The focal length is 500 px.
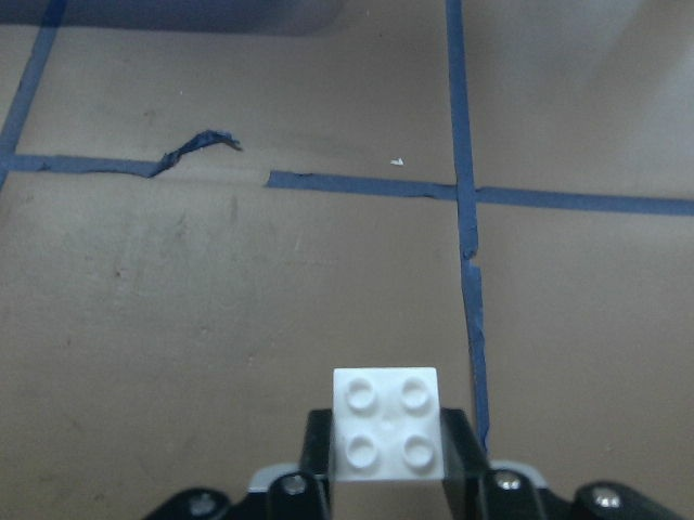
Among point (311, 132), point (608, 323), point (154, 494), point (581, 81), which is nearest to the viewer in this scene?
point (154, 494)

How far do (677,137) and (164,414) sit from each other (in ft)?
1.02

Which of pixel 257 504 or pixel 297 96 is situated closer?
pixel 257 504

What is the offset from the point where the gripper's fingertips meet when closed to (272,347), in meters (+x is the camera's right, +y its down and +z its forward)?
(-0.046, -0.018, 0.068)

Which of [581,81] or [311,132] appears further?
[581,81]

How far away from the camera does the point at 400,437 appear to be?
0.15m

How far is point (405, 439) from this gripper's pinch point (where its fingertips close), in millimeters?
16

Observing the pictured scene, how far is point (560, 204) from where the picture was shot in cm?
26.8

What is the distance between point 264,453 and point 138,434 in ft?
0.17

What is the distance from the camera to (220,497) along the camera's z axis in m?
0.11

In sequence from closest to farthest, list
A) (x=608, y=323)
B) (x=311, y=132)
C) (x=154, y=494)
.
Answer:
(x=154, y=494) → (x=608, y=323) → (x=311, y=132)

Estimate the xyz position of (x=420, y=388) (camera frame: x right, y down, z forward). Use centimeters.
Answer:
(2.1, 3.9, 15.2)

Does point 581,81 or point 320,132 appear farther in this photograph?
point 581,81

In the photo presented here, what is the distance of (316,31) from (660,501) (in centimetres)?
29.9

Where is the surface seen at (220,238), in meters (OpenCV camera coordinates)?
(-0.063, -0.010, 0.247)

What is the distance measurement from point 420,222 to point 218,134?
0.383ft

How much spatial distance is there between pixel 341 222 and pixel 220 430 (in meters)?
0.11

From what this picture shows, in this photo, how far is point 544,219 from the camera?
0.26m

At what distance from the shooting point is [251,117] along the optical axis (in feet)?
0.90

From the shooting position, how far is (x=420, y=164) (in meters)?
0.27

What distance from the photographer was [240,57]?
0.29 metres

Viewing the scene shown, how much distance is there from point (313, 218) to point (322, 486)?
0.15m

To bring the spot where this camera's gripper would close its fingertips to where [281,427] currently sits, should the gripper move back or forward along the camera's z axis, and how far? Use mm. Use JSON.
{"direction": "forward", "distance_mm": 56}

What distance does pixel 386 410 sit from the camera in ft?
0.49

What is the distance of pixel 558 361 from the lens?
235mm

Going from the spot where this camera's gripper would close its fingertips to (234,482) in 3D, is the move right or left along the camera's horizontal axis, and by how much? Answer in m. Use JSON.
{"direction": "left", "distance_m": 0.059}

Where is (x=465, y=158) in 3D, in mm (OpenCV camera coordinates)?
(63, -55, 275)
